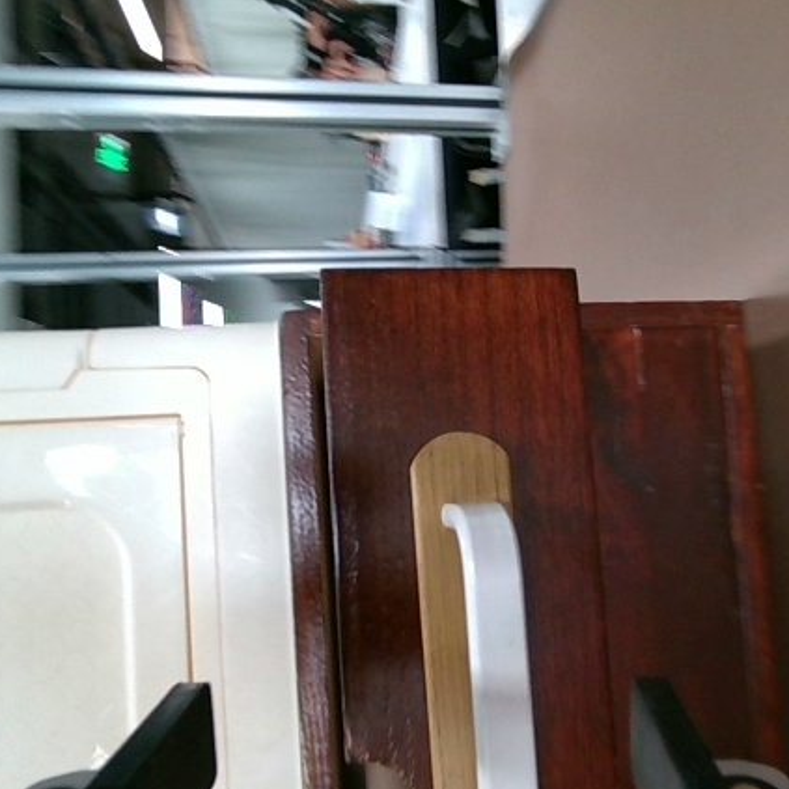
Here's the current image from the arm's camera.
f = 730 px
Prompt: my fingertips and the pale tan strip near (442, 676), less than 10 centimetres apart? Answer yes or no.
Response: yes

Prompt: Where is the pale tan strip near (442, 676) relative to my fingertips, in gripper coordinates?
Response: 0.5 centimetres to the right; 2.5 centimetres down; 3.6 centimetres forward

